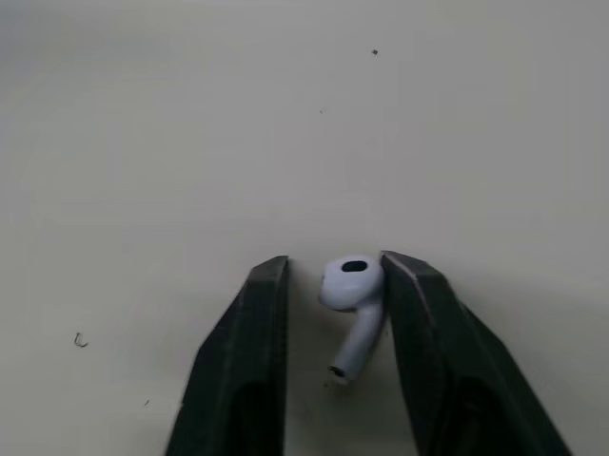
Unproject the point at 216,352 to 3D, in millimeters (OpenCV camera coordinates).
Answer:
(-16, 22, 66)

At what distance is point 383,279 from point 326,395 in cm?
3.2

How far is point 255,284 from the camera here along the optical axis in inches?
3.02

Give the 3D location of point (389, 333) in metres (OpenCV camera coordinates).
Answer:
(0.021, 0.027, 0.095)

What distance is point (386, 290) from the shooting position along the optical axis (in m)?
0.09

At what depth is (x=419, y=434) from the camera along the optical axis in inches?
2.84

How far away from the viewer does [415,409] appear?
7.4 cm

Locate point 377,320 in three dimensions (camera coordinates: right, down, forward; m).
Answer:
(0.017, 0.022, 0.090)

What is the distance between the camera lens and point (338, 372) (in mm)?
91

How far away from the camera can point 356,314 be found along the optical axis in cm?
9.5

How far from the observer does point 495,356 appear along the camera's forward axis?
0.209 ft

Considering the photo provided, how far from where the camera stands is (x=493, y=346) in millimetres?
65

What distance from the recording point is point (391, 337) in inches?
3.64
